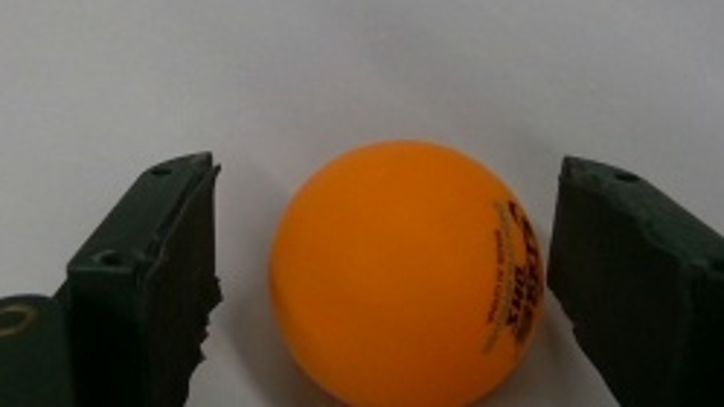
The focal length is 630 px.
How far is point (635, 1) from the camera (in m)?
0.141
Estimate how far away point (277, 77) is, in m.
0.134
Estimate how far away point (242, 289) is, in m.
0.115
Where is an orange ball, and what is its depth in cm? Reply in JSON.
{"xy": [405, 277], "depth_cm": 8.2}
